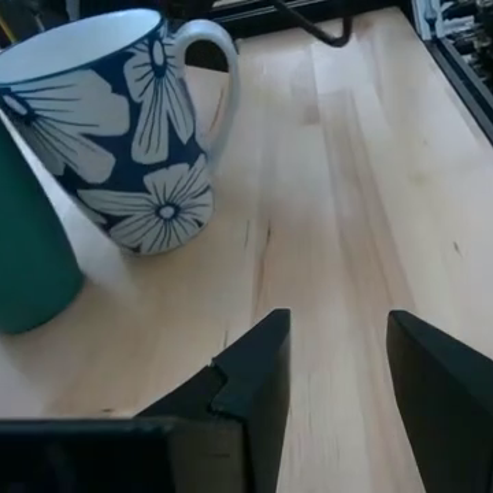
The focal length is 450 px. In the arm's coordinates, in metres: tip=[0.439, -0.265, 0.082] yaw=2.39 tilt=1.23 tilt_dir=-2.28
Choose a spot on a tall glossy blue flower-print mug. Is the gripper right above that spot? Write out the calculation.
Tall glossy blue flower-print mug: pixel (86, 84)
Spot straight below the gripper: (350, 455)
Offset right in the image ≈ -0.092 m
Offset up in the image ≈ 0.104 m
Image right, in the arm's axes = (cos(yaw), sin(yaw)) = (cos(2.39), sin(2.39)) = (-0.731, 0.683)
Image up, in the arm's axes = (-sin(yaw), cos(yaw)) = (-0.683, -0.731)
Move = offset right * image right + offset up * image up = -0.092 * (-0.731, 0.683) + 0.104 * (-0.683, -0.731) = (-0.004, -0.139) m
Target = tip + move = (0.439, -0.265) + (-0.004, -0.139) = (0.435, -0.404) m
Distance to move = sqrt((-0.004)^2 + (-0.139)^2) = 0.139 m
Lined up (within 0.02 m)? 0.139 >= 0.02, so no
